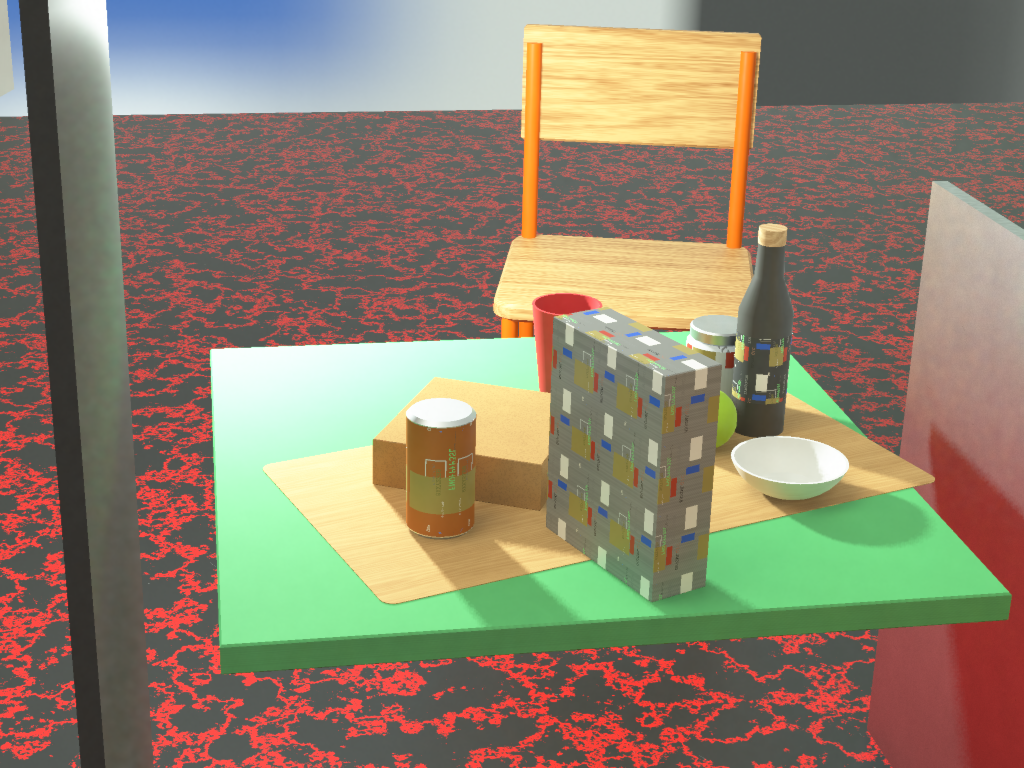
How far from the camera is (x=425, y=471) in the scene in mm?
1589

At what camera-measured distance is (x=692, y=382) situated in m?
1.450

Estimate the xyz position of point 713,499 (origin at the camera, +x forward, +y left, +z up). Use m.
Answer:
(1.715, -0.204, -0.117)

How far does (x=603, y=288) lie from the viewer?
2889mm

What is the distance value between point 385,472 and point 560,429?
22.0cm

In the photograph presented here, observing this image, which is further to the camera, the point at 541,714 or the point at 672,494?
the point at 541,714

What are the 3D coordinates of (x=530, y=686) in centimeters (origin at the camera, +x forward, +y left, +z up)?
(256.6, -2.8, -45.7)

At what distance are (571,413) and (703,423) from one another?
147 millimetres

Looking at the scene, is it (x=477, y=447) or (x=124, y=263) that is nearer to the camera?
(x=477, y=447)

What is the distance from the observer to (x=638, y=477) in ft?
4.901

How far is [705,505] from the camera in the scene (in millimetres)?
1508

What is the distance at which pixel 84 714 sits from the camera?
1417 millimetres

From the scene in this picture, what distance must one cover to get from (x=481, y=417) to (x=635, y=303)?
1092mm

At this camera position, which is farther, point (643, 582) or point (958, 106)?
point (958, 106)

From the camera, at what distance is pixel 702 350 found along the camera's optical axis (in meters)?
1.894

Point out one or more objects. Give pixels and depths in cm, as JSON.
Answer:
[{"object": "can", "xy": [440, 468], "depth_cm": 158.5}, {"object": "bottle", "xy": [764, 341], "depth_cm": 182.2}]

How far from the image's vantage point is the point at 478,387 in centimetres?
184.5

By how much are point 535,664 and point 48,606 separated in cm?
80.3
